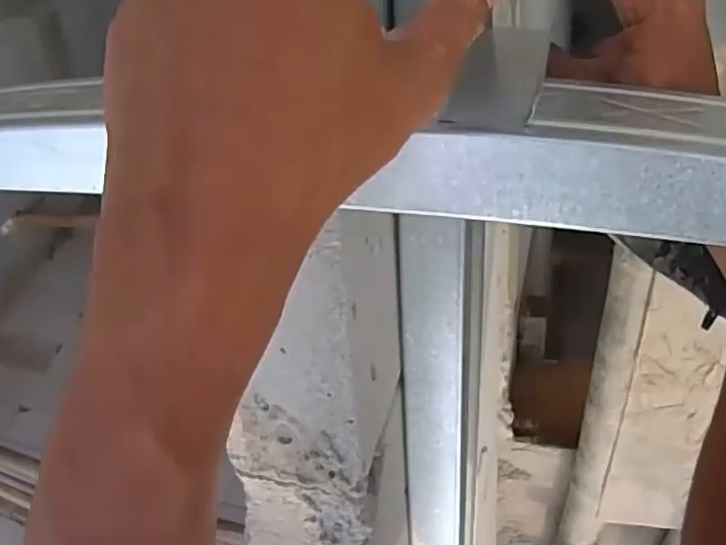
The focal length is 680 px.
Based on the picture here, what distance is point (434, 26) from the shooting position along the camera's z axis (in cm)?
18.6

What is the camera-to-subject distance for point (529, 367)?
1.284m

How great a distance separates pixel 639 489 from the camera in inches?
39.09

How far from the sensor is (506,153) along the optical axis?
219 mm

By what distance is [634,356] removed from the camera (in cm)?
81.3

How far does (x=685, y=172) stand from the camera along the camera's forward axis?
20.1 centimetres

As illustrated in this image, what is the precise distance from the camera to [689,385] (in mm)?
807
